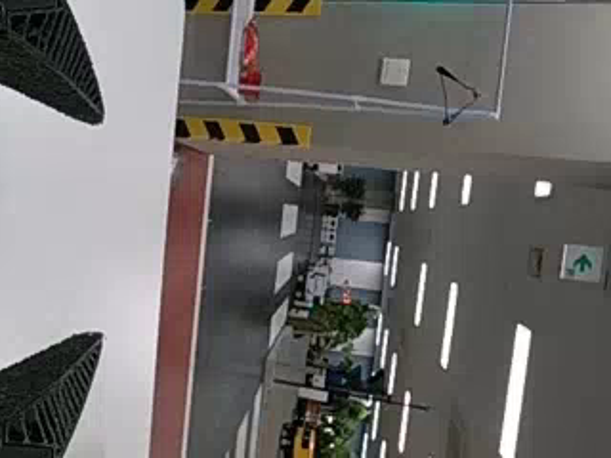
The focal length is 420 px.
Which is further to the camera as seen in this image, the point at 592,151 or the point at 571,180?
the point at 571,180

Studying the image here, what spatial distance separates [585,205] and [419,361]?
5.308m

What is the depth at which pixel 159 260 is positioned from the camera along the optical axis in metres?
0.473

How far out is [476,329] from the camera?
5.076 meters

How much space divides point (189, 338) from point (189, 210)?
0.954 metres

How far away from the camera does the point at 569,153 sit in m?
1.876

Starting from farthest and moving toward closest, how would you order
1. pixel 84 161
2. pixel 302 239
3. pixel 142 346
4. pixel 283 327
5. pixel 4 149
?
pixel 302 239
pixel 283 327
pixel 142 346
pixel 84 161
pixel 4 149

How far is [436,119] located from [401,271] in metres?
9.301

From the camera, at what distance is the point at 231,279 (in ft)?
13.015

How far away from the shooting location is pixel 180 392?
2.918 meters

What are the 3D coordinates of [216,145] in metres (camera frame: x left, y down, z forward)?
(0.515, -0.479, 2.348)

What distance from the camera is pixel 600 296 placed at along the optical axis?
2.814m

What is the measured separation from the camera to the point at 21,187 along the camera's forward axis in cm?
26.0

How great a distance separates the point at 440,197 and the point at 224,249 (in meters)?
5.238

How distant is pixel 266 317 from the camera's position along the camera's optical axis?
6034mm

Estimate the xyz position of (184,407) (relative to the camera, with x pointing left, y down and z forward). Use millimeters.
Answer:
(896, 1319, 2976)

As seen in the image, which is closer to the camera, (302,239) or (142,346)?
(142,346)

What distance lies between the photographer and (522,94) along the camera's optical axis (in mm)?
1889

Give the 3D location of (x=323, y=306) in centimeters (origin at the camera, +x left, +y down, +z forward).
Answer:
(-38.2, 172.2, 930.4)

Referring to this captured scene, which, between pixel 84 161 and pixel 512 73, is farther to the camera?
pixel 512 73

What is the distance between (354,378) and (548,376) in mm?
3591

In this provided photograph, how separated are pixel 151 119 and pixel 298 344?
8.825 metres

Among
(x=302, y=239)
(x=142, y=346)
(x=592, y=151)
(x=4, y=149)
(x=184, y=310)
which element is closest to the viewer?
(x=4, y=149)
